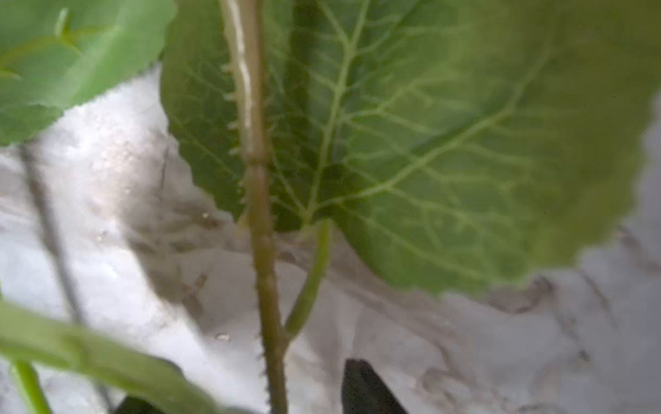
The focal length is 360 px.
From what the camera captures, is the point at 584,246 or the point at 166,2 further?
the point at 584,246

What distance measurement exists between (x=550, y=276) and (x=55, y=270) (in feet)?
0.427

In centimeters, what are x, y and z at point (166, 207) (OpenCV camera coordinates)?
(-4.2, 0.0, 8.7)

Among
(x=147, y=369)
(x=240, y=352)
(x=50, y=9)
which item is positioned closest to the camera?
(x=50, y=9)

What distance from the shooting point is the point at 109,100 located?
0.075 meters

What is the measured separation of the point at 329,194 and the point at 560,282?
0.195ft

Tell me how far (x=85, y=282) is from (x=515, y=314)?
115 millimetres

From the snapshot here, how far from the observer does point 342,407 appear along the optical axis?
107 millimetres

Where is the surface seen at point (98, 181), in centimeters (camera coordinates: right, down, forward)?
(-5.9, -0.6, 8.3)

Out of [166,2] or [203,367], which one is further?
[203,367]

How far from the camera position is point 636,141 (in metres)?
0.085

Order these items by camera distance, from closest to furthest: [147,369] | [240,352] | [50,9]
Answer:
[50,9], [147,369], [240,352]

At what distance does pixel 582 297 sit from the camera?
0.335 ft

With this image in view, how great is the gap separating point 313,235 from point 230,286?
0.088ft

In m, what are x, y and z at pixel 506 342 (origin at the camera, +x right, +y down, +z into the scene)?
(0.044, 0.032, 0.107)

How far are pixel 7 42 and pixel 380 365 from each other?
0.376ft

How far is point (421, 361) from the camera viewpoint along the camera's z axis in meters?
0.109

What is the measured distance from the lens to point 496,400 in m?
0.115

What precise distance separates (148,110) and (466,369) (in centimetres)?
10.4

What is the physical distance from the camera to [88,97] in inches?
2.78

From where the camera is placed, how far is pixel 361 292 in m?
0.099

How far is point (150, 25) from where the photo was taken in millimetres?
65
